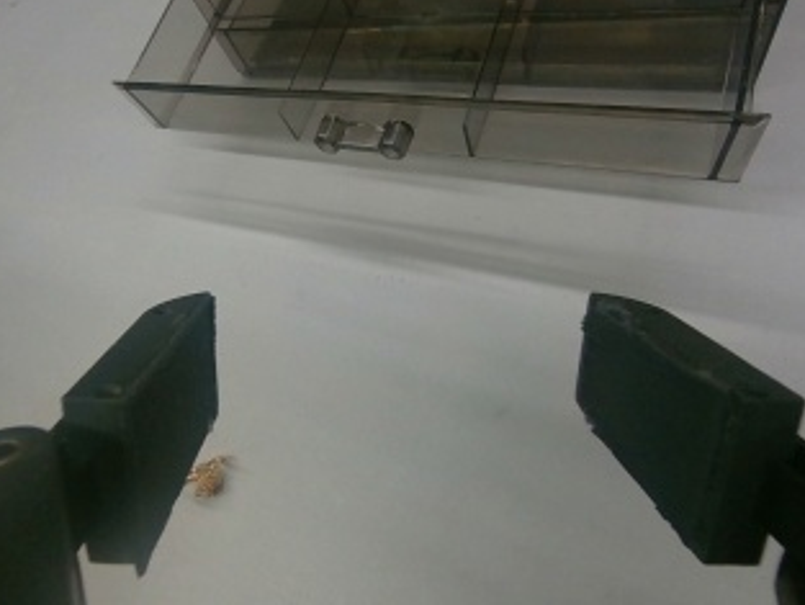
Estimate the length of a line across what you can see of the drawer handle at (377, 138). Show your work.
Real size: about 3.3 cm
Edge pixels: (318, 132), (410, 142)
Size in the image = sqrt((410 - 318)^2 + (142 - 132)^2) = 93 px
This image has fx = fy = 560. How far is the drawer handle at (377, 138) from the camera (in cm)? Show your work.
Depth = focal length * real size / size in the image = 560 * 3.3 / 93 = 19.9 cm
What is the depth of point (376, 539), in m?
0.18
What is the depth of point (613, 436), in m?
0.09
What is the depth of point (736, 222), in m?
0.19
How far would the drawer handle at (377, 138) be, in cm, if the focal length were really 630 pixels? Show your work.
Depth = focal length * real size / size in the image = 630 * 3.3 / 93 = 22.4 cm
